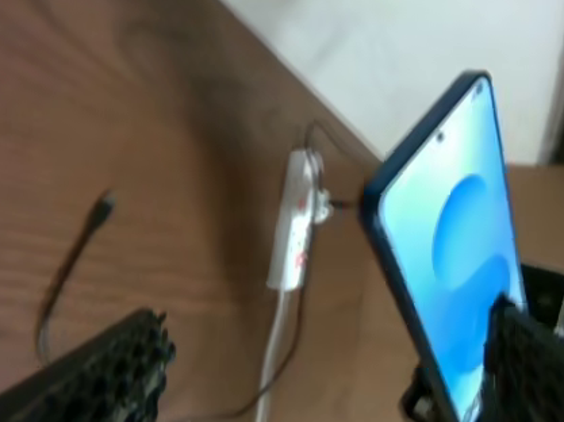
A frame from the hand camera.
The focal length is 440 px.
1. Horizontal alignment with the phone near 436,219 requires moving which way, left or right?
Should be right.
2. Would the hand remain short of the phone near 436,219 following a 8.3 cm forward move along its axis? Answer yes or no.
no
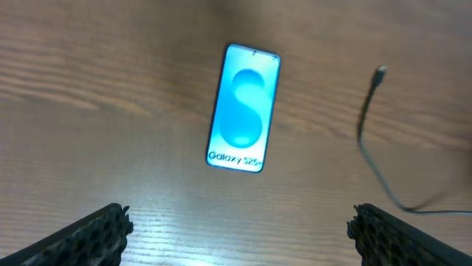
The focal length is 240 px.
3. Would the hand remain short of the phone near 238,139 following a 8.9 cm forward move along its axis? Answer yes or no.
yes
